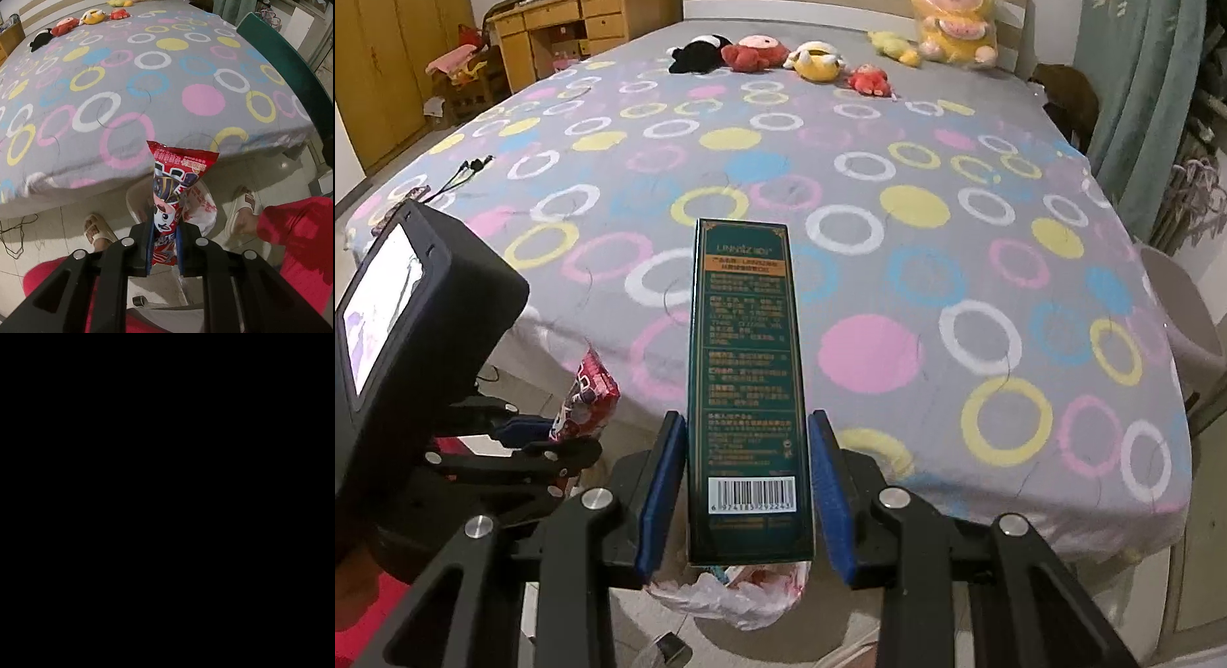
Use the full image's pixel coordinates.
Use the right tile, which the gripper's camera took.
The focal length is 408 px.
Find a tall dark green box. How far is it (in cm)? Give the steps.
Position in the image: (745, 364)
Opposite edges: (689, 393), (804, 389)
Span in the image = sqrt((804 - 689)**2 + (393 - 389)**2) = 115 px
Physical span ~ 3.5 cm
Depth = focal length * physical span / span in the image = 408 * 3.5 / 115 = 12.4 cm
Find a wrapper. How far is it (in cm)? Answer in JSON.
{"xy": [589, 391], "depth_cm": 18.6}
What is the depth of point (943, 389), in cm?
35.6
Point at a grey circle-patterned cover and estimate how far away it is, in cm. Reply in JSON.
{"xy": [814, 217], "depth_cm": 53.6}
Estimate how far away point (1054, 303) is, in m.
0.429
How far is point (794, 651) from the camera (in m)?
0.533
